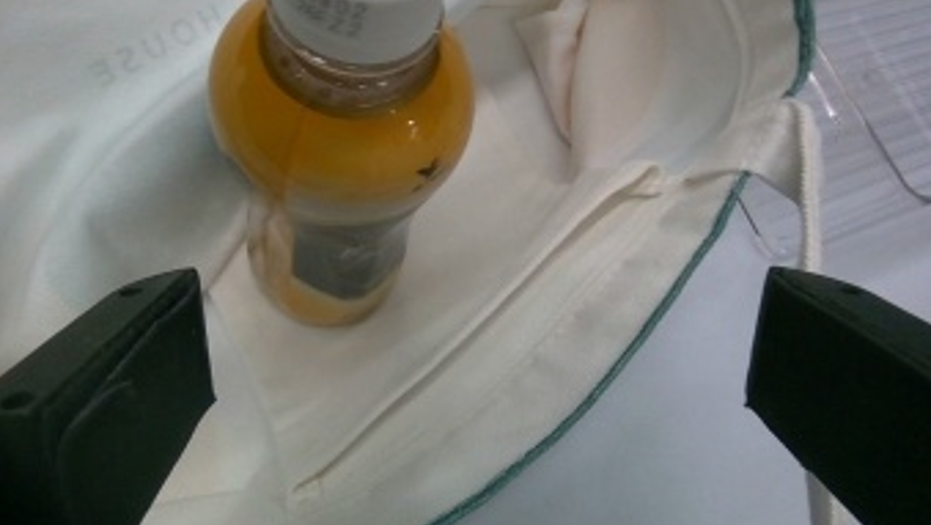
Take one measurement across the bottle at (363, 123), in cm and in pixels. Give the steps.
Actual size ≈ 5.6 cm
Edges: (212, 123), (470, 123)
Size in the image = 470 - 212 = 258 px
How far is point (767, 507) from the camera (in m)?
0.249
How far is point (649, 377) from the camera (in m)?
0.257
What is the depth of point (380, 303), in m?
0.240
